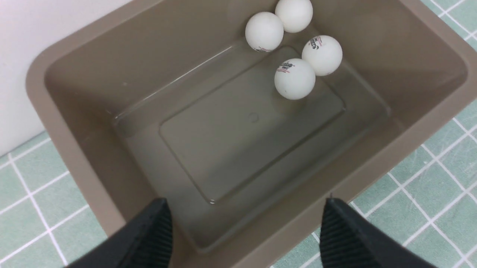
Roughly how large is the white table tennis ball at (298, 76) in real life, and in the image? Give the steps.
Actual size ≈ 3.9 cm
Edge pixels: (276, 88), (313, 69)
Apparent size = sqrt((313 - 276)^2 + (88 - 69)^2) = 42 px
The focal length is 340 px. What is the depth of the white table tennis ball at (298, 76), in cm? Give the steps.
Distance = focal length * actual size / apparent size = 340 * 3.9 / 42 = 31.6 cm
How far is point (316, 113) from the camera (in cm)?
34.4
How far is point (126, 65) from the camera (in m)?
0.301
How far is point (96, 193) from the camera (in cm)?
22.3
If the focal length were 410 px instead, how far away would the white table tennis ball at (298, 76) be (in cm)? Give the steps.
Distance = focal length * actual size / apparent size = 410 * 3.9 / 42 = 38.1 cm
